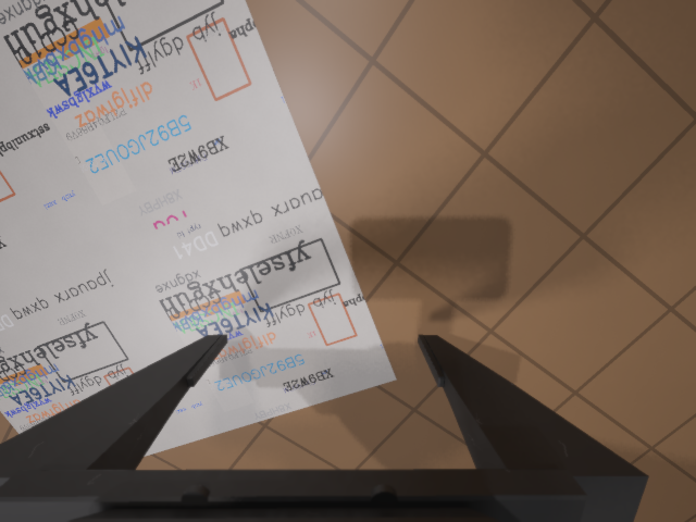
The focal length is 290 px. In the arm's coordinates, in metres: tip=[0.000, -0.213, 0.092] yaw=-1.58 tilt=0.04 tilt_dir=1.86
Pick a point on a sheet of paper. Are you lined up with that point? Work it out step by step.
Sheet of paper: at (164, 219)
Where the gripper would land: (325, 324)
Offset right in the picture: about -0.070 m
Offset up in the picture: about 0.049 m
Picture right, in the arm's axes = (cos(yaw), sin(yaw)) = (cos(-1.58), sin(-1.58)) = (-0.009, -1.000)
Picture up, in the arm's axes = (-sin(yaw), cos(yaw)) = (1.000, -0.009)
Move = offset right * picture right + offset up * picture up = -0.070 * (-0.009, -1.000) + 0.049 * (1.000, -0.009) = (0.050, 0.070) m
Goal = tip + move = (0.000, -0.213) + (0.050, 0.070) = (0.050, -0.143) m
Distance to move = sqrt(0.050^2 + 0.070^2) = 0.086 m
Lined up (within 0.02 m)? 0.086 >= 0.02, so no
